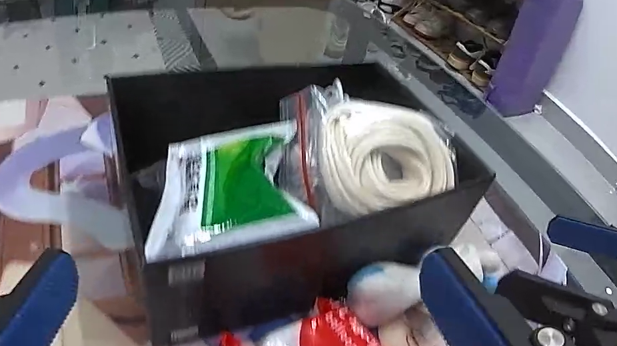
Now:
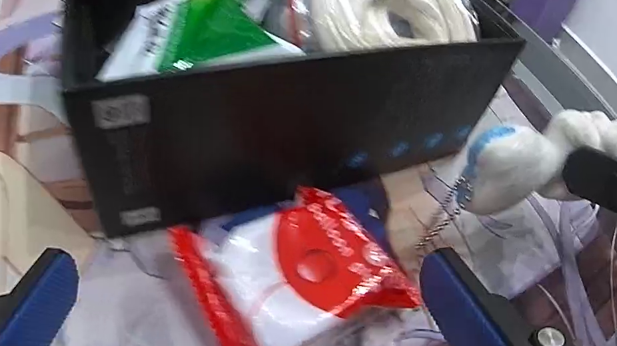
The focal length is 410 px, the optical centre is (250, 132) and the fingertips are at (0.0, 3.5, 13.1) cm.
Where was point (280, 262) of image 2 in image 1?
out of view
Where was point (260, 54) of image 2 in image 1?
[285, 222]
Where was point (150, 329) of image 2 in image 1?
out of view
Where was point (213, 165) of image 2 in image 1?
[246, 296]
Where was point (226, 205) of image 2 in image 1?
[254, 317]
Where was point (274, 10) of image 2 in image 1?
[289, 162]
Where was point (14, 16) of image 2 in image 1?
[41, 128]
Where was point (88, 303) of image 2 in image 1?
out of view
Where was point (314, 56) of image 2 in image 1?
[327, 221]
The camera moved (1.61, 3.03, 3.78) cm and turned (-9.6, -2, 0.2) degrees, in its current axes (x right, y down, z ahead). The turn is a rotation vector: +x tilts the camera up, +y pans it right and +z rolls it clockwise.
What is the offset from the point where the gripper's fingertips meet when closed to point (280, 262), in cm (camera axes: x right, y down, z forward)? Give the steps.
Same point in image 1: out of view, so can't triangulate
Depth by eye ~ 12.4 cm
Right of the camera ~ 0.9 cm
Down from the camera ~ 4.1 cm
From the fingertips = (right, down, depth) - fingertips = (0.9, 4.1, 12.4) - (0.0, 3.5, 13.1) = (0.9, 0.6, -0.7) cm
Between the fingers? yes
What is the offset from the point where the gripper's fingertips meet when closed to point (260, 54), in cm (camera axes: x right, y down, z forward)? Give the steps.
Same point in image 1: (285, 222)
Lens distortion: small
With the camera's turn undone = (285, 222) rotated by (9.6, 2, -0.2) degrees = (299, 152)
Shift in y = 152 - 54 = 98 px
Pixels from centre = 152 - 132 = 20 px
Depth = (focal length * move down - pixels from centre * move ahead) / shift = (410 * 3.03 - 20 * 3.78) / 98 = (1242.3 - 75.6) / 98 = 1166.7 / 98 = 11.9 cm
Right of the camera = (x - centre x) * depth / focal length = (260 - 250) * 11.9 / 410 = 0.3 cm
Down from the camera = (y - centre y) * depth / focal length = (54 - 132) * 11.9 / 410 = -2.3 cm
From the fingertips = (right, down, depth) - fingertips = (0.3, -2.3, 11.9) - (0.0, 3.5, 13.1) = (0.3, -5.8, -1.2) cm
Between the fingers? no
